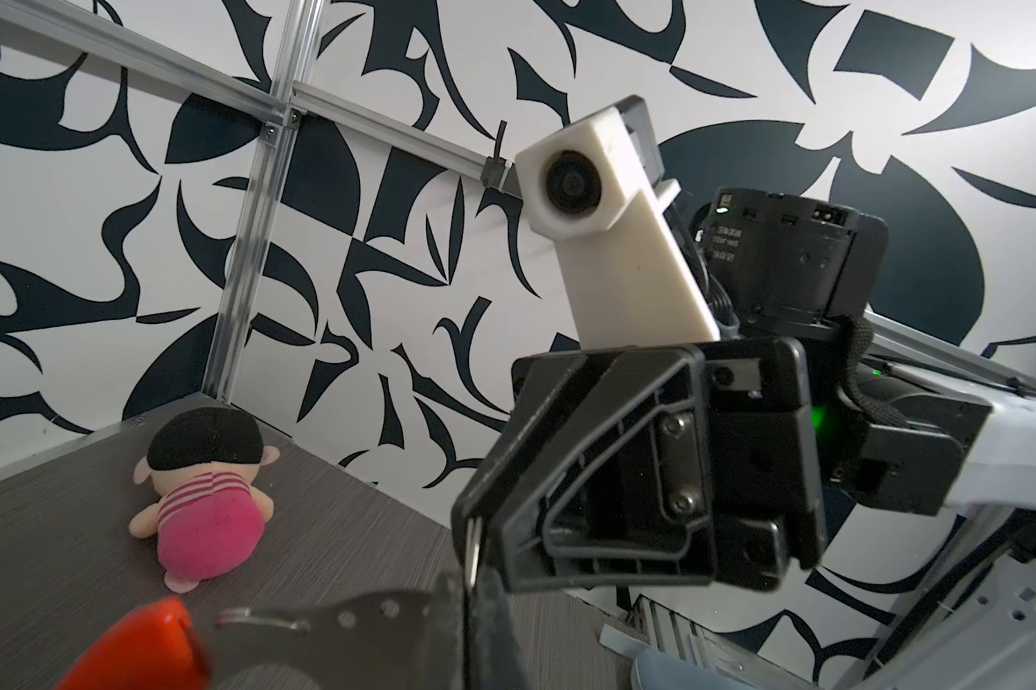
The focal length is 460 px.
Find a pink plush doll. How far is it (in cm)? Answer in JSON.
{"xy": [204, 458], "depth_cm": 48.9}
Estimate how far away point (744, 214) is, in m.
0.198
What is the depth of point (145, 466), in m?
0.504
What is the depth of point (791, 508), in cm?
13.9
